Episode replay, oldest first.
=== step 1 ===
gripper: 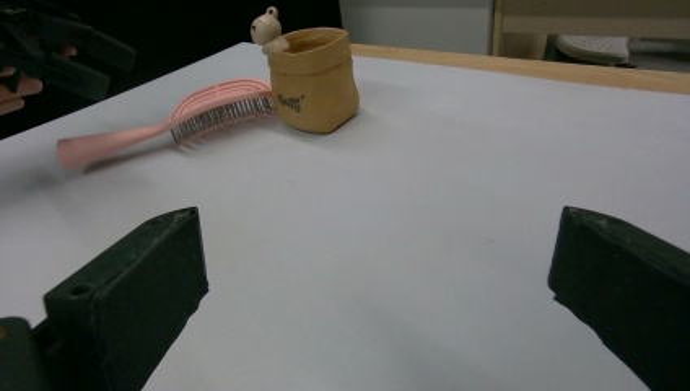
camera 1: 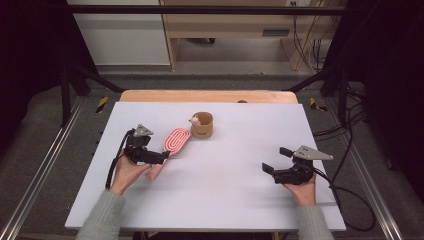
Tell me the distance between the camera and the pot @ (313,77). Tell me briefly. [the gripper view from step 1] Measured from the camera, the pot @ (313,77) is 297 millimetres away.
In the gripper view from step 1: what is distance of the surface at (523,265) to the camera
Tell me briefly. The camera depth at the surface at (523,265) is 184 millimetres.
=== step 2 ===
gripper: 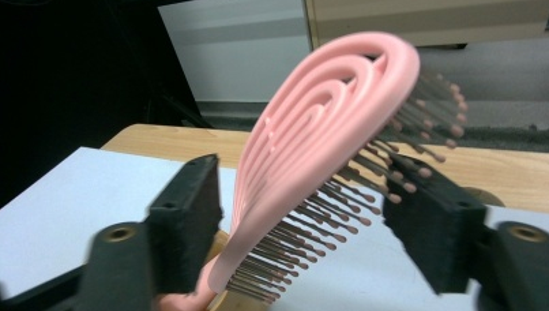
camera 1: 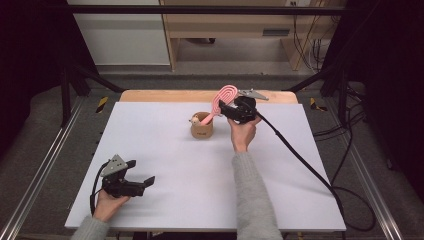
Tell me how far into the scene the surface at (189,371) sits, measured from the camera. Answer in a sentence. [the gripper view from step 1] The camera sees the surface at (189,371) at a depth of 171 millimetres.
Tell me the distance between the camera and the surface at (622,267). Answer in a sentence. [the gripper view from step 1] The camera sees the surface at (622,267) at a depth of 70 millimetres.
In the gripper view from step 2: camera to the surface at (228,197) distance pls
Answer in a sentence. The surface at (228,197) lies at roughly 319 millimetres from the camera.
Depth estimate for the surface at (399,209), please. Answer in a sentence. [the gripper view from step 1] Along the camera's viewing axis, the surface at (399,209) is 234 millimetres out.
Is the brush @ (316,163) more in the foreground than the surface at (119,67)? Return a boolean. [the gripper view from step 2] true
